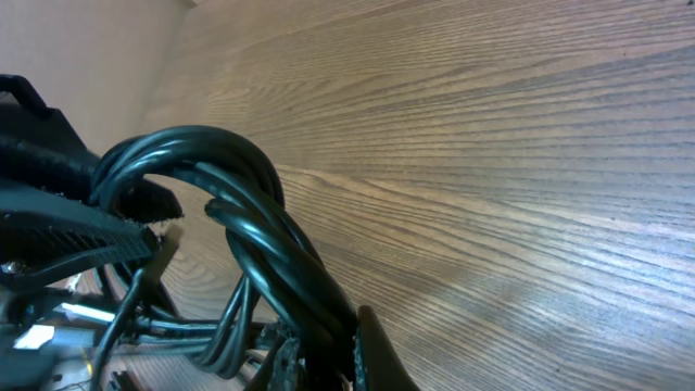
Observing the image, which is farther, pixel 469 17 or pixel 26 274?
pixel 469 17

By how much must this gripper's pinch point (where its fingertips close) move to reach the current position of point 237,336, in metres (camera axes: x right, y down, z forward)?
(-0.039, 0.016, 0.032)

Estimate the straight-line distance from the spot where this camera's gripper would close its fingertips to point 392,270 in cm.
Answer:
21.8

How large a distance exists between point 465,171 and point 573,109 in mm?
88

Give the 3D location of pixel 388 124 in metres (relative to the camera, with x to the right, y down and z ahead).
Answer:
(0.045, -0.071, 0.360)

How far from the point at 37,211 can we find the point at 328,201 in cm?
27.3

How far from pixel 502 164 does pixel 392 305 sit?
0.145 metres

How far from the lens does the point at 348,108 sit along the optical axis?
40.7 centimetres

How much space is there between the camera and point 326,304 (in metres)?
0.086

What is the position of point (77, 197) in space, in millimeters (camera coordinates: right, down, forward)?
(-114, 1, 149)

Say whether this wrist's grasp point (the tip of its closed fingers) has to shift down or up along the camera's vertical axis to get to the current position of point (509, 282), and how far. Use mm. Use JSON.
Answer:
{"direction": "down", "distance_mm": 28}

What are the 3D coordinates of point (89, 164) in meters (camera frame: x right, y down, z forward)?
(-0.102, -0.012, 0.140)

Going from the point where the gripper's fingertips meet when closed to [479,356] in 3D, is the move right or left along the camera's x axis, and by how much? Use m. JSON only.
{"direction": "right", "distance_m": 0.094}

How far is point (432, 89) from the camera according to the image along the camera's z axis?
337 mm

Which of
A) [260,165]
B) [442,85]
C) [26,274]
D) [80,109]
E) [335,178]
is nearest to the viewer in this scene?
[260,165]

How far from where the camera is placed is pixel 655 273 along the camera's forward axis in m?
0.200

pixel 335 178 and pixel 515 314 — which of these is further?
pixel 335 178

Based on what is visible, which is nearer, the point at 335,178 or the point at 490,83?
the point at 490,83

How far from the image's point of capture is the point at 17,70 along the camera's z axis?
702mm

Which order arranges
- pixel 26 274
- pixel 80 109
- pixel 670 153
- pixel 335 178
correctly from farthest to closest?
1. pixel 80 109
2. pixel 335 178
3. pixel 670 153
4. pixel 26 274

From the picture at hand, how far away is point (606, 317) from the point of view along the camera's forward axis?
0.207m

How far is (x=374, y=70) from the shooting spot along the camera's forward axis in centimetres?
39.8

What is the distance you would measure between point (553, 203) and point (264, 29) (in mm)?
537

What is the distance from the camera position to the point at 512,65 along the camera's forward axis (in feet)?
0.965

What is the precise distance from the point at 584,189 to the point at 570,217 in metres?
0.021

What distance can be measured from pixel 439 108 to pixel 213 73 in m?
0.518

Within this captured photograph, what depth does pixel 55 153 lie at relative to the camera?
14.0 cm
